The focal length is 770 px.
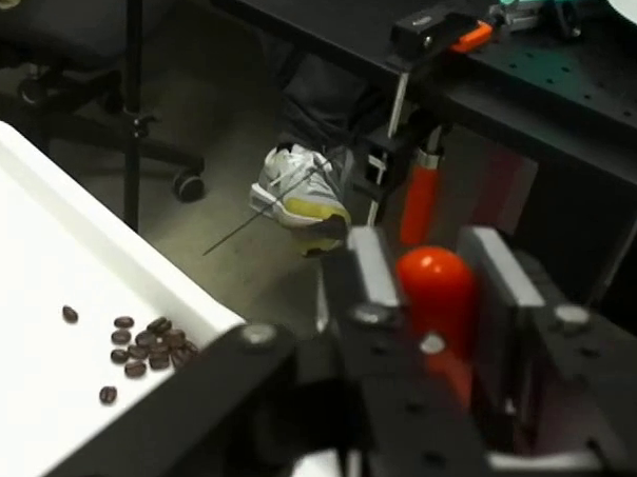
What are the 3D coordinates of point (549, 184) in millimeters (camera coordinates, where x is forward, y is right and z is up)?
(574, 168, 40)

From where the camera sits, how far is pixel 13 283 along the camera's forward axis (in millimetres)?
427

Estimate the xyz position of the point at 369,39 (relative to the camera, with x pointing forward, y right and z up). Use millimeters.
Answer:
(544, 36, 142)

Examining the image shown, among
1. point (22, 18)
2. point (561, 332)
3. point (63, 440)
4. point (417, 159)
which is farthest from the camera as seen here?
point (22, 18)

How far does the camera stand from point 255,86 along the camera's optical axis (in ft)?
7.071

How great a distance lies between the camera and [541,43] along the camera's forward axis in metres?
0.550

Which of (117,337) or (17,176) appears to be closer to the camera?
(117,337)

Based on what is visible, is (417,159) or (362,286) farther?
(417,159)

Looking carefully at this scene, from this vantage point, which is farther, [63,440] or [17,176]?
[17,176]

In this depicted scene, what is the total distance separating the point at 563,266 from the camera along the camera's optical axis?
1.970ft

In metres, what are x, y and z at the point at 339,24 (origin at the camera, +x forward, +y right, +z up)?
(0.557, 0.015, 0.156)

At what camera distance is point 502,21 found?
0.559m

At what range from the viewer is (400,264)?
6.32 inches

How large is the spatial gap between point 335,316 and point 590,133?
0.395 metres

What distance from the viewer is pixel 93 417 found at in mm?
370

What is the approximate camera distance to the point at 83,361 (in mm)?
394

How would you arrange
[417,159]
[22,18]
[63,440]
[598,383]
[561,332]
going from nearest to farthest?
[598,383] → [561,332] → [63,440] → [417,159] → [22,18]

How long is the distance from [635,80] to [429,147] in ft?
0.486

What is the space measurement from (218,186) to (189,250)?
0.235 meters

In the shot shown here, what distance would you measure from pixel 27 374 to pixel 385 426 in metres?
0.328

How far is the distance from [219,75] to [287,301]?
2.932 ft

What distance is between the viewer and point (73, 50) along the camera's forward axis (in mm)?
1246

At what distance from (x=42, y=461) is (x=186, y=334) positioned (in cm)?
9.9
